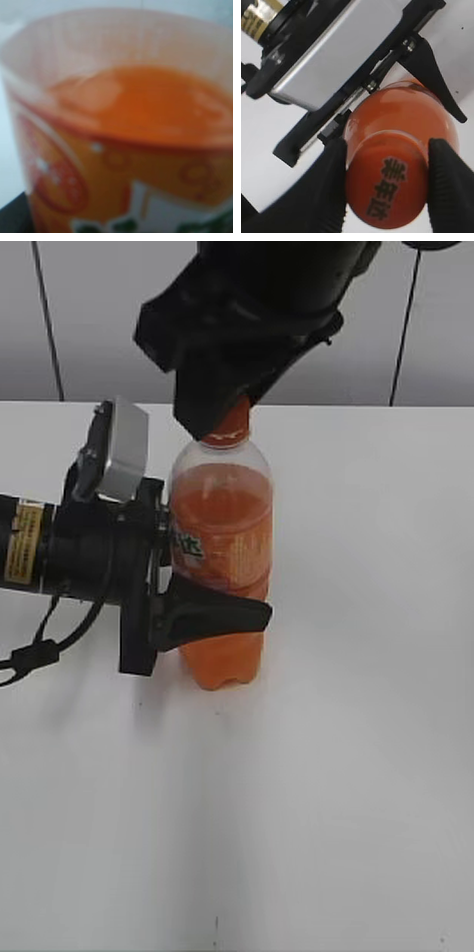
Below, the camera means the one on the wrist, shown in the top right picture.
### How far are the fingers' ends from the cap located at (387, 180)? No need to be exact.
Something like 2 cm.

